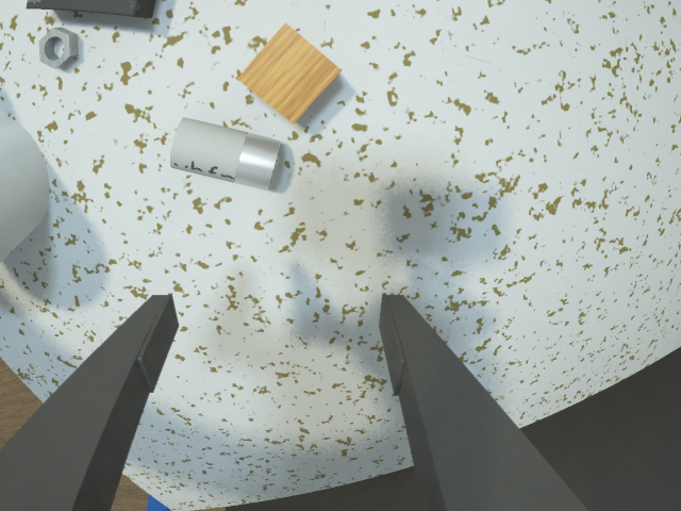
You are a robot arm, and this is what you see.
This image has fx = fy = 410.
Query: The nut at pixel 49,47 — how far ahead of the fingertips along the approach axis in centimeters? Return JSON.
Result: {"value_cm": 10.1}
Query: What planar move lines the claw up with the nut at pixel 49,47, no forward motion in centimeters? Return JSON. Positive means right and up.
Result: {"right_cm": -12.6, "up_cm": 9.0}
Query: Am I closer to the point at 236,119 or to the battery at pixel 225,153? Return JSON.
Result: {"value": "battery at pixel 225,153"}
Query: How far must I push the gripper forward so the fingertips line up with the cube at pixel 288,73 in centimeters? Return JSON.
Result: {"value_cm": 8.0}
